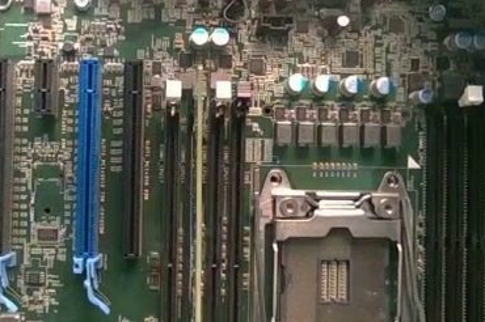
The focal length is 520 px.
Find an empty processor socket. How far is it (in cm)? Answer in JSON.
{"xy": [338, 280], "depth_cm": 24.5}
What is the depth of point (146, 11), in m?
0.25
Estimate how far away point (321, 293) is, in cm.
24.4
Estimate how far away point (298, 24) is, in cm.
24.9
